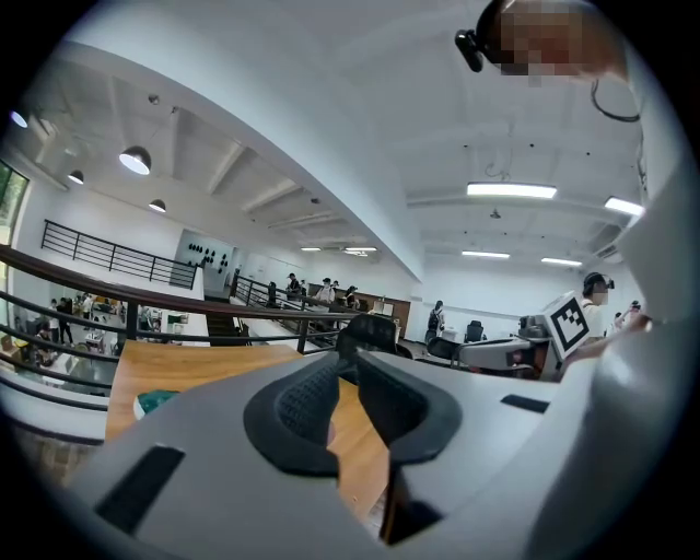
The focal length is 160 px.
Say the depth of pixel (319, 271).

687.9 centimeters

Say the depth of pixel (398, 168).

275.2 centimeters

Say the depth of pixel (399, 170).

277.1 centimeters

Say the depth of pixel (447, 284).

517.4 centimeters

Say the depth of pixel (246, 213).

543.3 centimeters

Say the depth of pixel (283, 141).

105.3 centimeters

